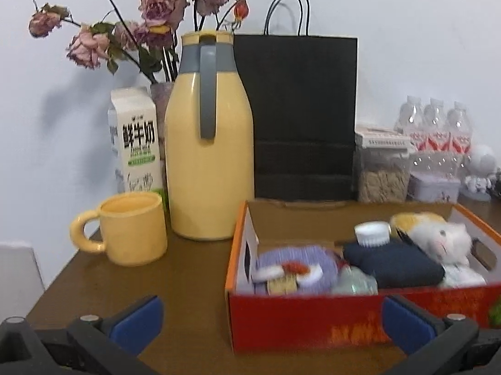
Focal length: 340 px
The true width of the yellow thermos jug is 132 mm.
The yellow mug at x=128, y=228 and the white bottle cap at x=373, y=234 are 305 mm apart.
Ranking the black paper bag and the yellow thermos jug by depth, the farther comes out as the black paper bag.
The dark navy pouch sits 311 mm from the camera.
Checking the milk carton against the yellow mug, the farther from the camera turns out to be the milk carton.
Looking through the camera, the white bottle cap is about 368 mm away.
